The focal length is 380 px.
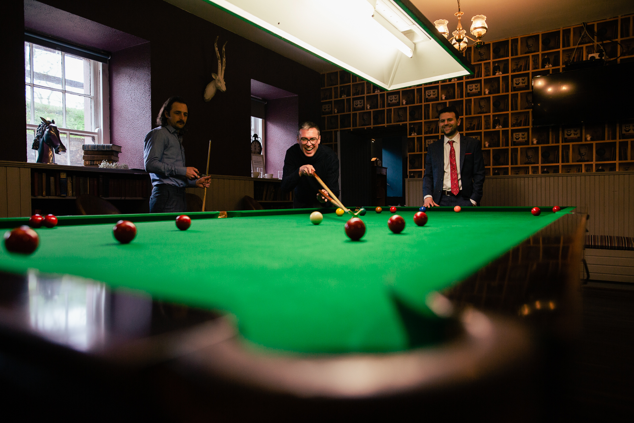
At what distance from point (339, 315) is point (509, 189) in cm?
692

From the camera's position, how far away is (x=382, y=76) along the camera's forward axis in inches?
143

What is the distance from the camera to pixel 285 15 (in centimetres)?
232

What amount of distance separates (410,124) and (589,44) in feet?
9.70

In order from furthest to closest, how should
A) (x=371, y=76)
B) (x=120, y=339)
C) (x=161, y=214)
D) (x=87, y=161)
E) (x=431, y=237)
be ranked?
1. (x=87, y=161)
2. (x=371, y=76)
3. (x=161, y=214)
4. (x=431, y=237)
5. (x=120, y=339)

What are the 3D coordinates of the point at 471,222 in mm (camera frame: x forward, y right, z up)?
(1926, 786, -54)

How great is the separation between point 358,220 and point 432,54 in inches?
112

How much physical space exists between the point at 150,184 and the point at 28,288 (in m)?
4.78

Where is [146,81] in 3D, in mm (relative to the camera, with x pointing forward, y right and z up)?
(4941, -2226, 1693)

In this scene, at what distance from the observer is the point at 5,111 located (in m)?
3.75

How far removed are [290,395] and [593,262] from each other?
5789mm

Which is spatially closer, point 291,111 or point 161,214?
point 161,214

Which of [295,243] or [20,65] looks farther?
[20,65]

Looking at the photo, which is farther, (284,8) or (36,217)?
(284,8)

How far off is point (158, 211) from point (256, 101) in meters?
4.67

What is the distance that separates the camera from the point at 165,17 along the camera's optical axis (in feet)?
17.0

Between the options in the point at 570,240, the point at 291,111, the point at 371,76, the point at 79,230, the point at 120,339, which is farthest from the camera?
the point at 291,111

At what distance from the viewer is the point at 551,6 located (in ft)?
17.3

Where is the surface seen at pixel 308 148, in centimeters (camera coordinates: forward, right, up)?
(384, -8, 64)

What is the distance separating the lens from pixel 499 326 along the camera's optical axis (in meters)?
0.32

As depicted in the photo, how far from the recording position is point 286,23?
7.73 feet

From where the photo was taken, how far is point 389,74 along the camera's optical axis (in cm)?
369

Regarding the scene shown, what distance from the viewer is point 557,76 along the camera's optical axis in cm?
593
